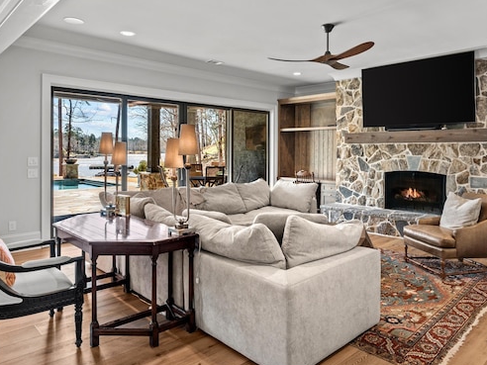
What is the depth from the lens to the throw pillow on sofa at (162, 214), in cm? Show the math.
Edge pixels: (143, 210), (175, 219)
Real span across the view: about 28.9 cm
Span in pixels = sqrt((175 - 143)^2 + (219 - 210)^2) = 33 px
Focal length: about 390 px
Distance = focal length * real span / span in pixels = 390 * 28.9 / 33 = 341.5 cm
